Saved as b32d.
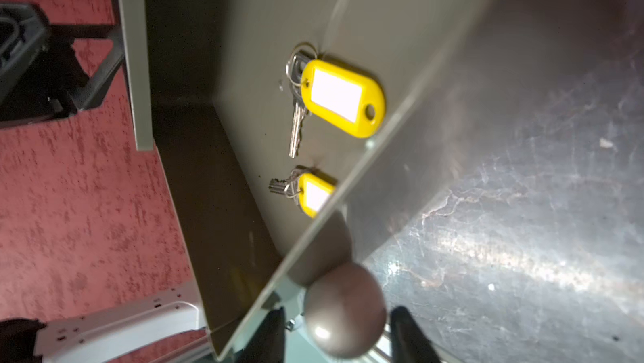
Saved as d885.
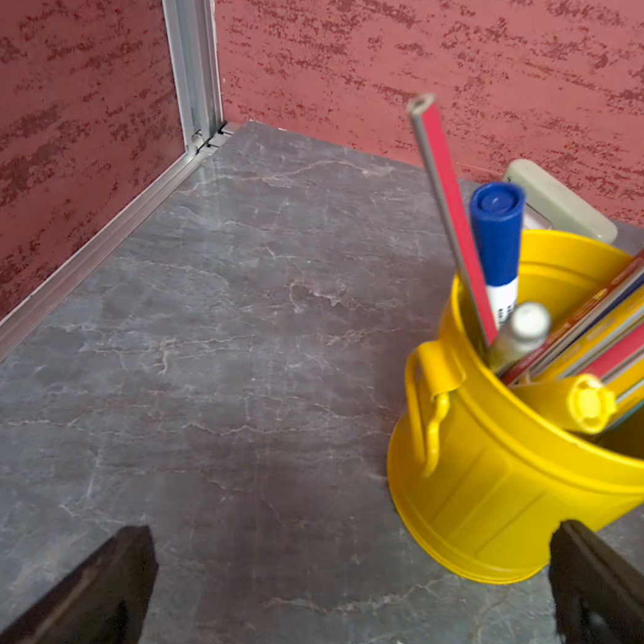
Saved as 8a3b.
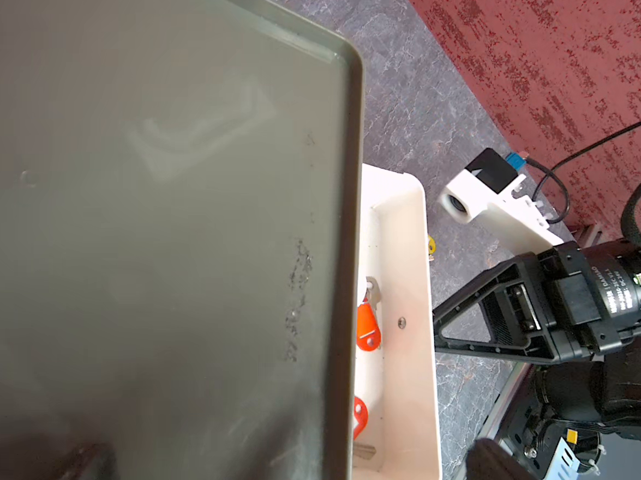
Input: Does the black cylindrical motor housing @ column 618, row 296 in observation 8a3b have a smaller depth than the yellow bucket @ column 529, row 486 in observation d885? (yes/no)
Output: no
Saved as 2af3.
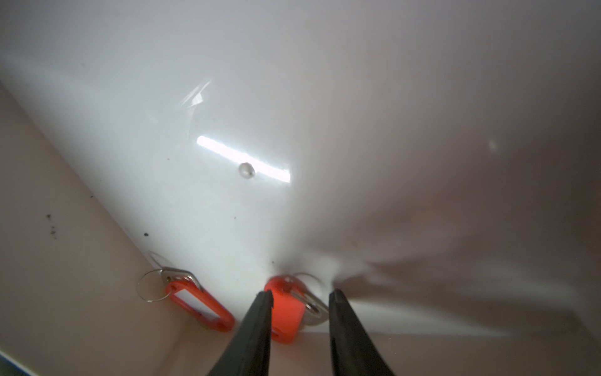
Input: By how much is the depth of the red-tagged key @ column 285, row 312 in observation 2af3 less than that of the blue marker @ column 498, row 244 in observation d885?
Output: 2.7 cm
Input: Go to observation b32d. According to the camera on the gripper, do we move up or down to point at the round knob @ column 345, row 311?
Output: up
